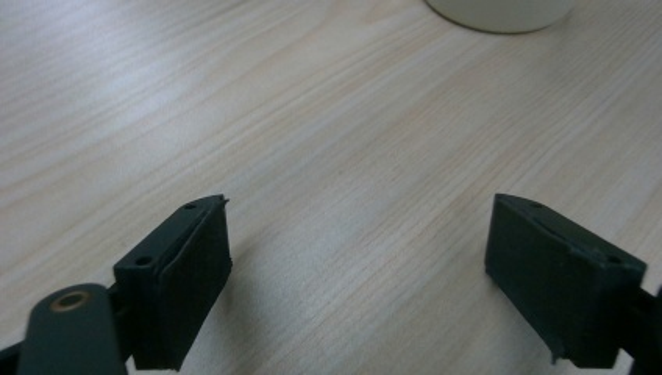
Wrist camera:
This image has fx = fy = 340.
Operator: The spot at pixel [448, 116] or the spot at pixel [66, 271], farther from camera?
Robot: The spot at pixel [448, 116].
Operator: The spot at pixel [358, 42] or the spot at pixel [205, 230], farther from camera?
Robot: The spot at pixel [358, 42].
Operator: The spot at pixel [411, 60] or the spot at pixel [284, 325], farther from camera?
Robot: The spot at pixel [411, 60].
Operator: What's the depth to the spot at pixel [39, 146] (m)? No need to be exact.
Robot: 0.13 meters.
